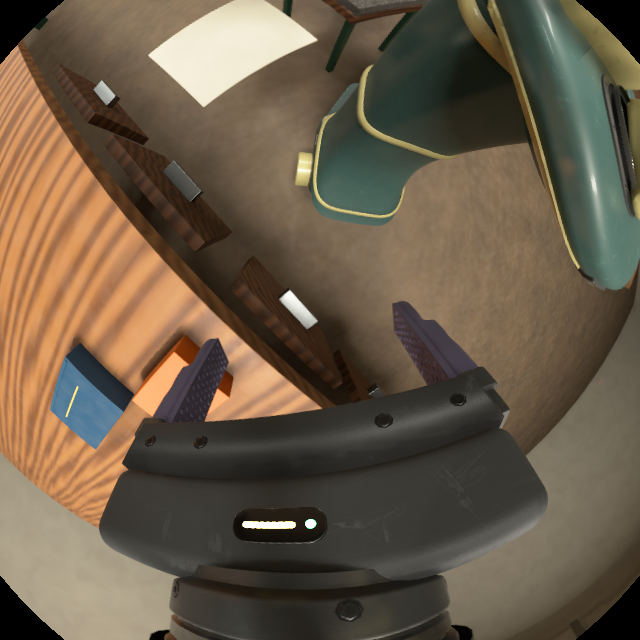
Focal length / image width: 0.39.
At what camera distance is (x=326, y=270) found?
1184 millimetres

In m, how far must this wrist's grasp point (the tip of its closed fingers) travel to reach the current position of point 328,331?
1.173

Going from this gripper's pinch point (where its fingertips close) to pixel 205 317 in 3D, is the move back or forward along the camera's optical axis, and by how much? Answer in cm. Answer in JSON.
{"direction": "forward", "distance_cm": 16.1}

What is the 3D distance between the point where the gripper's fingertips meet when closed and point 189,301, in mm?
226

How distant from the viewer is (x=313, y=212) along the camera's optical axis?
1060 millimetres

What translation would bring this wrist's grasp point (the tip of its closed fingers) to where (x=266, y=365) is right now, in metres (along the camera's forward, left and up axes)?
(0.207, 0.071, -0.059)

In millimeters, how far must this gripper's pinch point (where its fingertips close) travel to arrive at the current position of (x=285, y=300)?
495

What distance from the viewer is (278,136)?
2.900 ft

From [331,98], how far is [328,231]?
0.685 meters

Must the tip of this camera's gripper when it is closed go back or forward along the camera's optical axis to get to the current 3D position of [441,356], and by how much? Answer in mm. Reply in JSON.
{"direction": "back", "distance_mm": 61}

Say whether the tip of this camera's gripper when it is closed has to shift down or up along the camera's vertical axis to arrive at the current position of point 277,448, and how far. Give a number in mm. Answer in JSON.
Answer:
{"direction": "down", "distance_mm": 22}

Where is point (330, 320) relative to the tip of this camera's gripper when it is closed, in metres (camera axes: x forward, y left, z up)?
(1.146, -0.064, 0.006)

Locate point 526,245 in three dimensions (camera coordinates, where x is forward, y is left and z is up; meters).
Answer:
(1.311, -1.521, 0.549)

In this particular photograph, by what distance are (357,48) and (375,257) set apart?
119.0cm

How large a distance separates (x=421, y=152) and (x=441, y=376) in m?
0.576

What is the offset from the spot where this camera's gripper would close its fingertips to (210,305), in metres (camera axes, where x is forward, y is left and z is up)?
(0.164, 0.142, 0.029)

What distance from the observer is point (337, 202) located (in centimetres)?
79.6

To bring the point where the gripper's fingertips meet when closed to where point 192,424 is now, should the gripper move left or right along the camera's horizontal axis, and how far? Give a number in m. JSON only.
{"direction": "left", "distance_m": 0.031}

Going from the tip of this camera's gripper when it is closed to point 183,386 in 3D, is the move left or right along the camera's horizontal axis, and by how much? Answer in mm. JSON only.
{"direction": "left", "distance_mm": 58}

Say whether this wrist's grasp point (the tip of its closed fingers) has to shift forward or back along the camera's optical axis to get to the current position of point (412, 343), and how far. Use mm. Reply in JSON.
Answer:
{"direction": "back", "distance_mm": 33}
